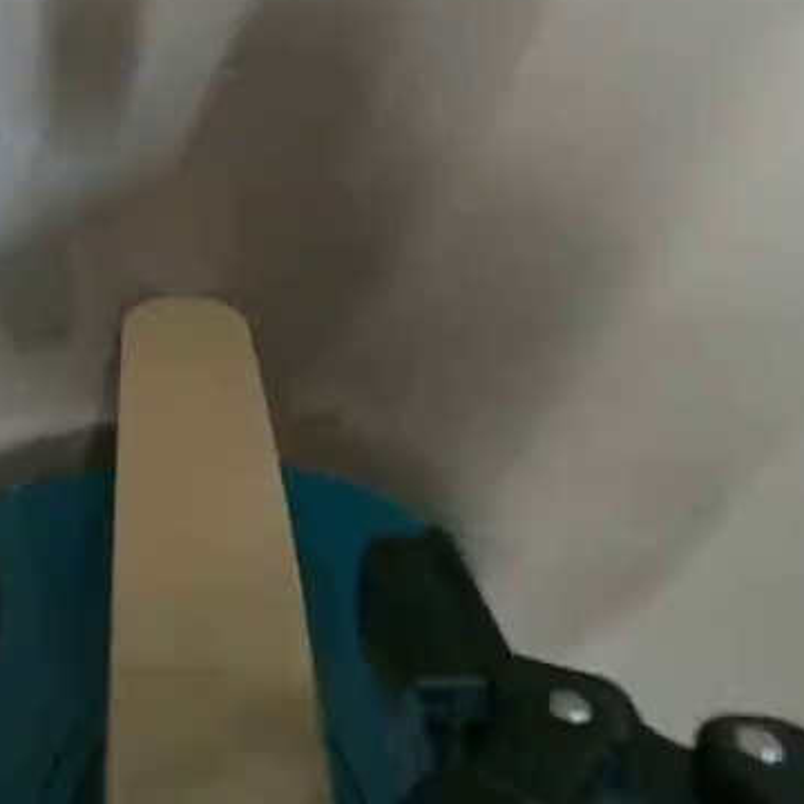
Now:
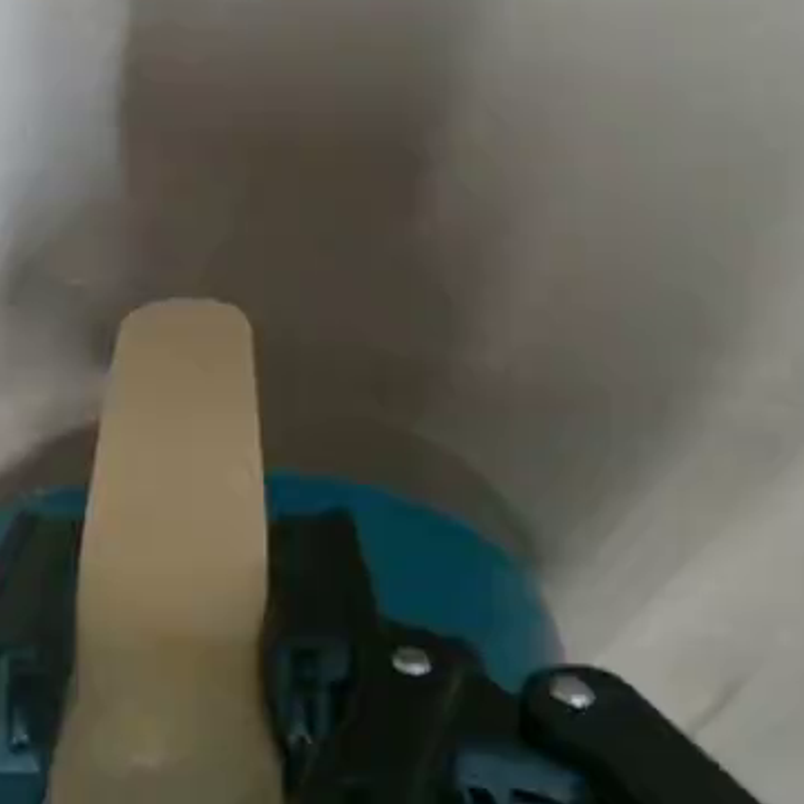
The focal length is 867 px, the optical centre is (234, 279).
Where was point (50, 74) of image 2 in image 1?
[43, 287]
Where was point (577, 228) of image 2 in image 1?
[491, 408]
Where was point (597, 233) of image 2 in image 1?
[507, 411]
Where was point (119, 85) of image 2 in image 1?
[104, 297]
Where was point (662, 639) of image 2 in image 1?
hidden
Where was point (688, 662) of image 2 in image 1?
hidden
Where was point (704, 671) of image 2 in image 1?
hidden
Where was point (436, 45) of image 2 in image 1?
[381, 274]
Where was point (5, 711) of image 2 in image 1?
on the gripper
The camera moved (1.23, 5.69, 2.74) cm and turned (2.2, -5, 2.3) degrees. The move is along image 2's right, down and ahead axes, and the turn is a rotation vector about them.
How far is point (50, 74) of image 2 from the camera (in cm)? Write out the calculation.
Same point in image 1: (43, 287)
Lens distortion: small
With the camera's turn undone = (43, 287) rotated by (-2.2, 5, -2.3) degrees = (122, 326)
Parallax in y = 326 - 74 = 252 px
Pixels from centre = 326 - 279 = 47 px
Depth = (focal length * move down - pixels from centre * move ahead) / parallax = (867 * 5.69 - 47 * 2.74) / 252 = (4933.23 - 128.78) / 252 = 4804.45 / 252 = 19.1 cm
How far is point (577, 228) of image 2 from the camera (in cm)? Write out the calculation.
Same point in image 1: (491, 408)
Lens distortion: small
With the camera's turn undone = (491, 408) rotated by (-2.2, 5, -2.3) degrees = (584, 434)
Parallax in y = 434 - 228 = 206 px
Pixels from centre = 434 - 279 = 155 px
Depth = (focal length * move down - pixels from centre * move ahead) / parallax = (867 * 5.69 - 155 * 2.74) / 206 = (4933.23 - 424.7) / 206 = 4508.53 / 206 = 21.9 cm
